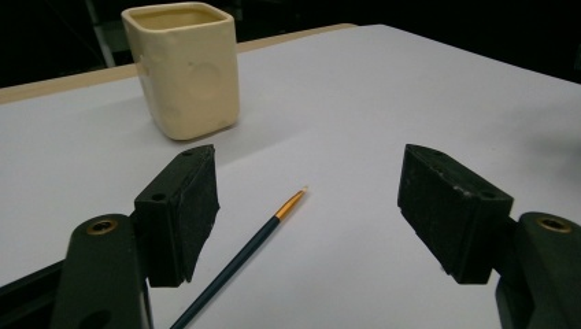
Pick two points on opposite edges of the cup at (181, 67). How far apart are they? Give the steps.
Real span ≈ 9.1 cm
Edges: (140, 79), (235, 52)
Span in the image = √((235 − 140)² + (79 − 52)²) = 99 px
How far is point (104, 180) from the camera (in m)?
0.253
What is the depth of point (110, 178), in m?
0.255
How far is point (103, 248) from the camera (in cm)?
6.1
